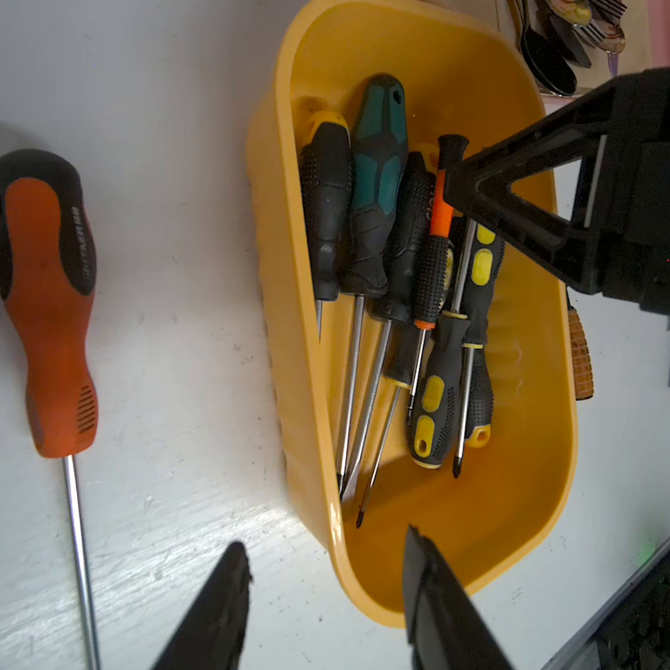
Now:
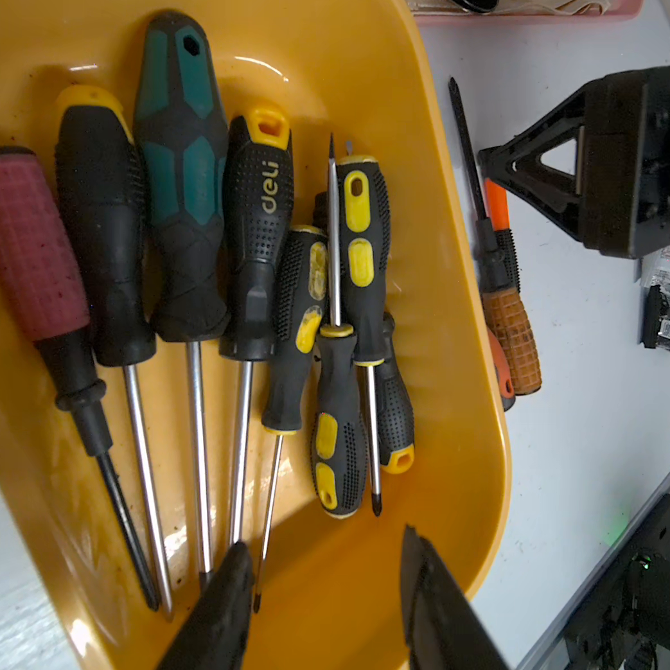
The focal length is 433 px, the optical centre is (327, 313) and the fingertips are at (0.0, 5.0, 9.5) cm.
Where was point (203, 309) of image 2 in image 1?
[377, 273]
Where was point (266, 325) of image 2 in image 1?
[408, 298]
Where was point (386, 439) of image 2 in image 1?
[471, 414]
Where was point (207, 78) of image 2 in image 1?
[403, 120]
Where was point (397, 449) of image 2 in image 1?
[478, 424]
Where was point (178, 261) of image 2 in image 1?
[364, 237]
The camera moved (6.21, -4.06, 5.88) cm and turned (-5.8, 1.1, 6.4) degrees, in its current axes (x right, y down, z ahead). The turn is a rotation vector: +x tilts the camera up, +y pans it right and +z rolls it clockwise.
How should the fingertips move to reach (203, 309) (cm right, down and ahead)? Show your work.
Match in image 1: (377, 273)
Lens distortion: small
Without the rotation = (377, 273) rotated by (5.8, -1.1, -6.4) degrees = (362, 223)
Disparity in x = 362 - 203 = 159 px
Pixels from centre = 362 - 327 = 35 px
Depth = (focal length * move right - pixels from centre * move ahead) / disparity = (433 * 6.21 - 35 * 5.88) / 159 = (2688.93 - 205.8) / 159 = 2483.13 / 159 = 15.6 cm
Right of the camera = (x - centre x) * depth / focal length = (203 - 327) * 15.6 / 433 = -4.5 cm
Down from the camera = (y - centre y) * depth / focal length = (309 - 313) * 15.6 / 433 = -0.1 cm
From the fingertips = (right, down, depth) - fingertips = (-4.5, -0.1, 15.6) - (0.0, 5.0, 9.5) = (-4.5, -5.1, 6.1) cm
Between the fingers? no
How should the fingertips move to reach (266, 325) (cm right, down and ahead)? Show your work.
Match in image 1: (408, 298)
Lens distortion: small
Without the rotation = (408, 298) rotated by (5.8, -1.1, -6.4) degrees = (396, 245)
Disparity in x = 396 - 266 = 130 px
Pixels from centre = 396 - 327 = 69 px
Depth = (focal length * move right - pixels from centre * move ahead) / disparity = (433 * 6.21 - 69 * 5.88) / 130 = (2688.93 - 405.72) / 130 = 2283.21 / 130 = 17.6 cm
Right of the camera = (x - centre x) * depth / focal length = (266 - 327) * 17.6 / 433 = -2.5 cm
Down from the camera = (y - centre y) * depth / focal length = (325 - 313) * 17.6 / 433 = 0.5 cm
From the fingertips = (right, down, depth) - fingertips = (-2.5, 0.5, 17.6) - (0.0, 5.0, 9.5) = (-2.5, -4.5, 8.1) cm
Between the fingers? no
